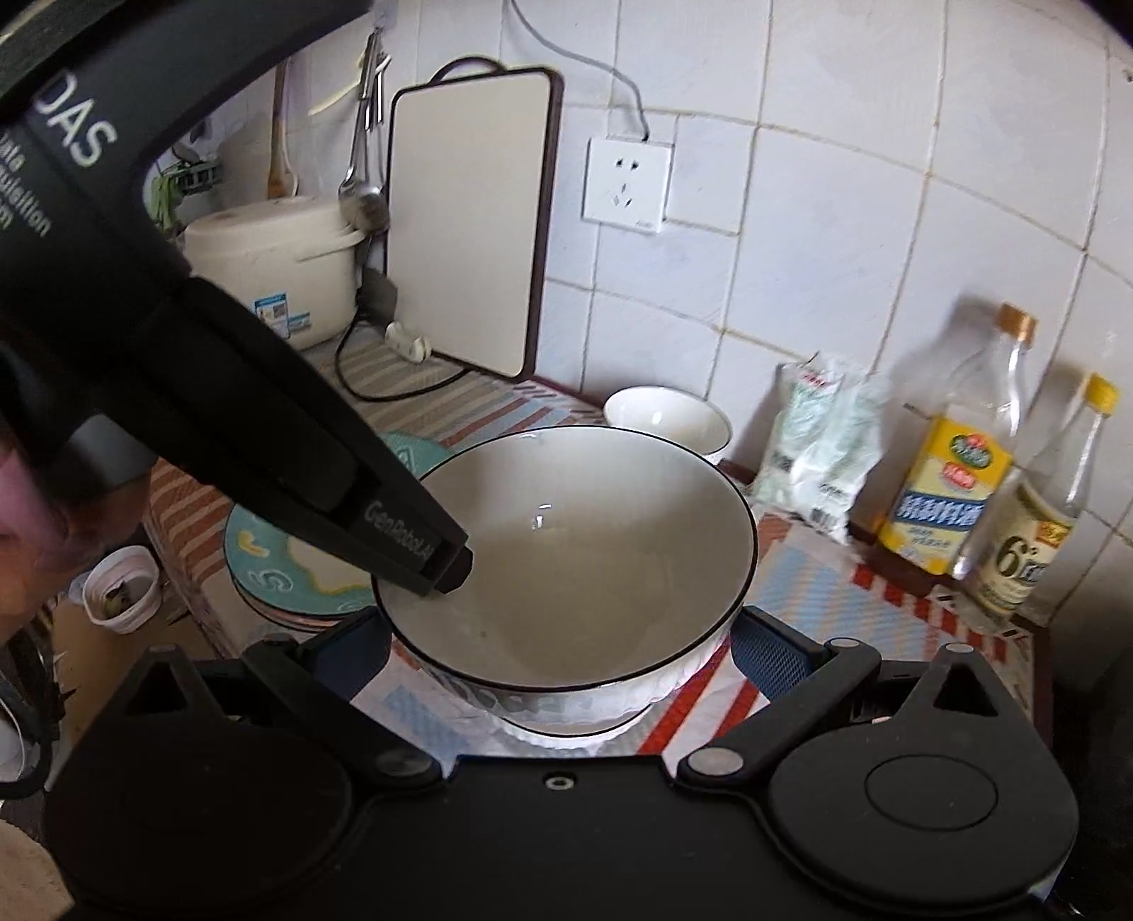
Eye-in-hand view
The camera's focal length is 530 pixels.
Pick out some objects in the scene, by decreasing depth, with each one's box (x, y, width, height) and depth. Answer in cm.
1. metal ladle: [338, 29, 53, 206]; 57.7 cm
2. white rice cooker: [184, 197, 180, 152]; 56.9 cm
3. white cutting board: [386, 69, 176, 311]; 50.9 cm
4. white wall socket: [583, 137, 88, 96]; 44.4 cm
5. white plastic bag: [752, 353, 138, 190]; 42.1 cm
6. teal plate: [224, 432, 227, 186]; 33.7 cm
7. bottle with yellow label: [877, 303, 160, 274]; 31.2 cm

